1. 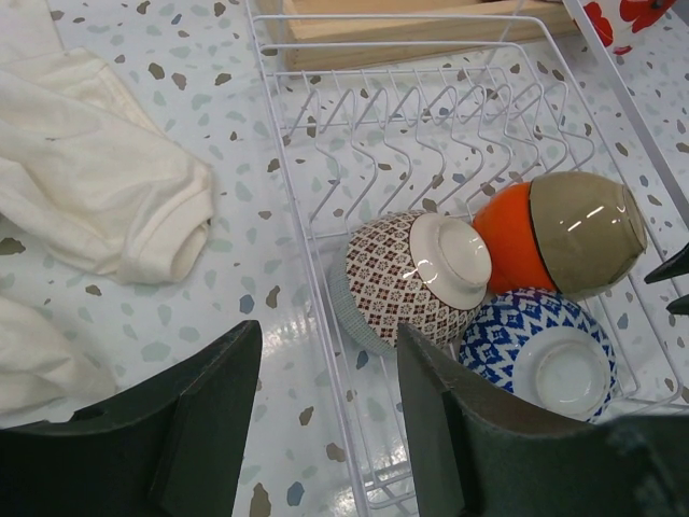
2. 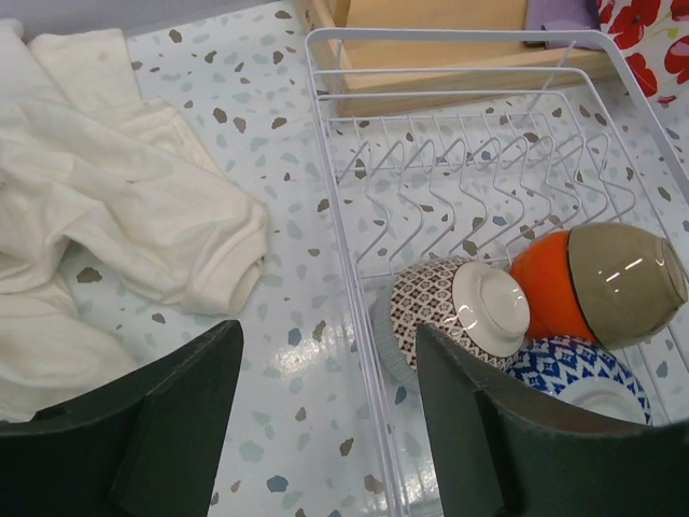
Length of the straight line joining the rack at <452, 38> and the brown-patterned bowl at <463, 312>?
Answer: 0.259 m
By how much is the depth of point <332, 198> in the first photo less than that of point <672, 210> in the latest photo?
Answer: 0.102 m
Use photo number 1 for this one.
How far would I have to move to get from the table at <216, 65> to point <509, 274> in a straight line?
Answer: 0.342 m
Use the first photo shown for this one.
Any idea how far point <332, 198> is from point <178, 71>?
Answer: 0.195 m
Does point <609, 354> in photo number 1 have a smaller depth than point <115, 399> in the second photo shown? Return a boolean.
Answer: False
